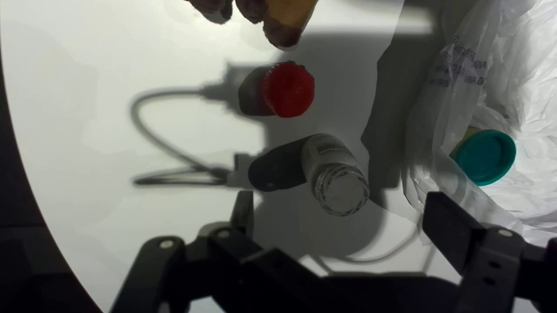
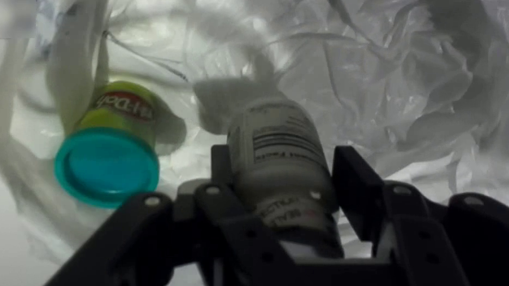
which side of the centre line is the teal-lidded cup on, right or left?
Left.
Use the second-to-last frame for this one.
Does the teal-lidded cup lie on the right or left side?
Right.
